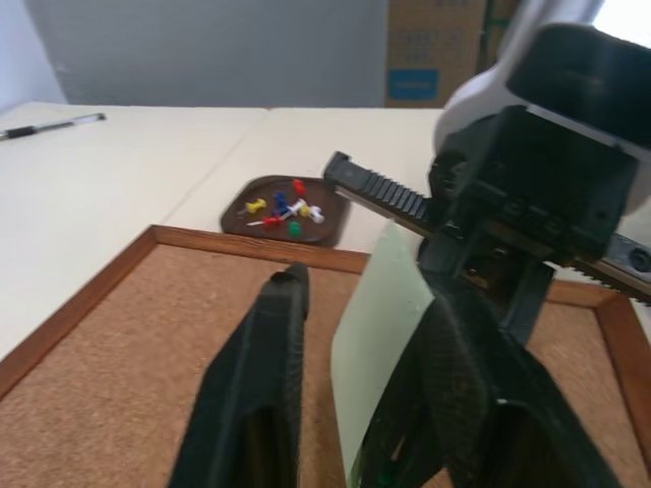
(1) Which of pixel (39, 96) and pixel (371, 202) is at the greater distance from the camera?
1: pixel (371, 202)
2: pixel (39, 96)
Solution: 2: pixel (39, 96)
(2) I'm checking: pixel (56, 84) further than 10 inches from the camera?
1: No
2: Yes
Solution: 2: Yes
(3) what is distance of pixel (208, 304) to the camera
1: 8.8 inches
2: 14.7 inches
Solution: 1: 8.8 inches
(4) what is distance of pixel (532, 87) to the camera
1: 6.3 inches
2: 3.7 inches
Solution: 2: 3.7 inches
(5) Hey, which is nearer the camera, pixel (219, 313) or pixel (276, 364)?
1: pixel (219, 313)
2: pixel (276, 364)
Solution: 2: pixel (276, 364)
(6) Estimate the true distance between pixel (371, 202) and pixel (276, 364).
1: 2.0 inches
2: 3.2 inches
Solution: 2: 3.2 inches
